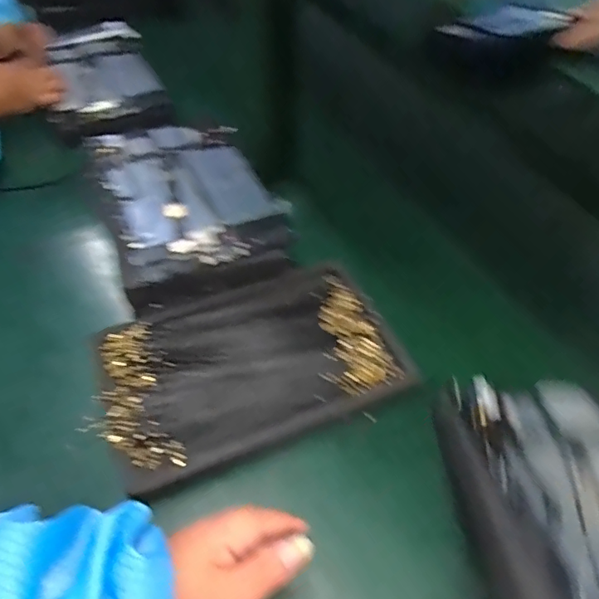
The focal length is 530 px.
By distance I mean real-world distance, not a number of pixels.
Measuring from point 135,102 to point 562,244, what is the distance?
565 millimetres

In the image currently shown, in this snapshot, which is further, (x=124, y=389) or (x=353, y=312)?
(x=353, y=312)

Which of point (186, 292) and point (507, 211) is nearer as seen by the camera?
point (186, 292)

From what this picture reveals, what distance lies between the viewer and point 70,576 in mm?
297

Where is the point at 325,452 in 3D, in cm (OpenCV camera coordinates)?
(2.0, 11.8, 40.8)

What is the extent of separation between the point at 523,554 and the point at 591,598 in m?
0.04

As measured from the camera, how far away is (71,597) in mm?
292

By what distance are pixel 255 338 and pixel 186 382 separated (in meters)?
0.07

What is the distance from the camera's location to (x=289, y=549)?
0.31m

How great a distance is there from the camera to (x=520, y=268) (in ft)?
2.04

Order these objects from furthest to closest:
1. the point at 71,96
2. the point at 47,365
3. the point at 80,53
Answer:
the point at 80,53
the point at 71,96
the point at 47,365

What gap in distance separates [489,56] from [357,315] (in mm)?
606

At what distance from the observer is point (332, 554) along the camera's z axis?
378mm

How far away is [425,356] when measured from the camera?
64.2 centimetres

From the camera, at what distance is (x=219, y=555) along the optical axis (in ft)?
1.00

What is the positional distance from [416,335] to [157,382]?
330 millimetres

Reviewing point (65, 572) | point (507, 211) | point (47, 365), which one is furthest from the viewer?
point (507, 211)

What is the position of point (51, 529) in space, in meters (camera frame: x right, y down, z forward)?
(-0.143, 0.132, 0.304)

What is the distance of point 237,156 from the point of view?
596 millimetres

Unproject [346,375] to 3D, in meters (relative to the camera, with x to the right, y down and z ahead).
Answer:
(0.039, 0.064, 0.446)

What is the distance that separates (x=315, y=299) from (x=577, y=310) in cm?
33.3

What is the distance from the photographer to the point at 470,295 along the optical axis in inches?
24.78

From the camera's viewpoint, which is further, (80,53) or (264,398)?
(80,53)
